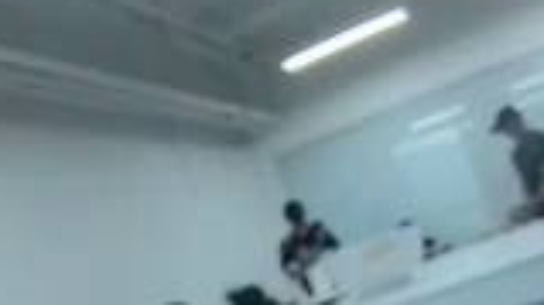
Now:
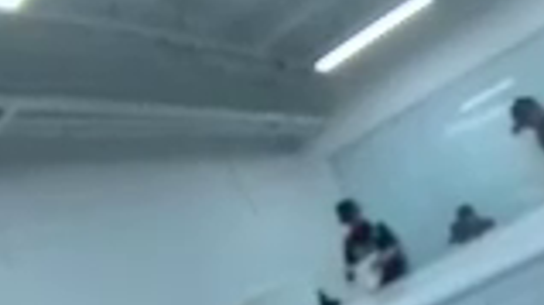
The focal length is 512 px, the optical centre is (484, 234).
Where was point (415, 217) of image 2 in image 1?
[356, 227]
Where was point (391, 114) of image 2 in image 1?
[345, 124]
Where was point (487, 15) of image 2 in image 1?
[451, 42]
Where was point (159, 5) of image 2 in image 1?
out of view
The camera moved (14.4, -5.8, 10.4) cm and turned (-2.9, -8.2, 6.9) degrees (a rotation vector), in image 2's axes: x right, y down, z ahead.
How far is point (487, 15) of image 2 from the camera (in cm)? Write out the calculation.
Same point in image 1: (451, 42)
Lens distortion: too large to triangulate
Estimated depth: about 517.3 cm
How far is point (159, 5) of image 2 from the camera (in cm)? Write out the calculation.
Same point in image 1: out of view, so can't triangulate
Estimated depth: about 373.1 cm
